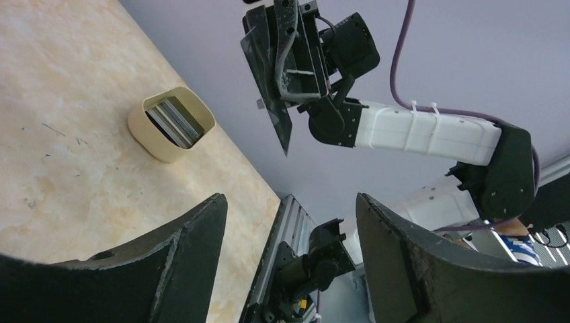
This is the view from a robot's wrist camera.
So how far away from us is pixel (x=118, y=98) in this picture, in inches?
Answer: 17.7 inches
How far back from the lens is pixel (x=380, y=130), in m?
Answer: 0.381 metres
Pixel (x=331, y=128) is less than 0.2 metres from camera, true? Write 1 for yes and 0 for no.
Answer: 0
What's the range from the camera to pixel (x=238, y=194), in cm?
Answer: 58.6 centimetres
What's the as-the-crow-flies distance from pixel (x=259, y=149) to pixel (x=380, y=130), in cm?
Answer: 45.1 centimetres
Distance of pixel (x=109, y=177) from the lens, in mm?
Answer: 356 millimetres
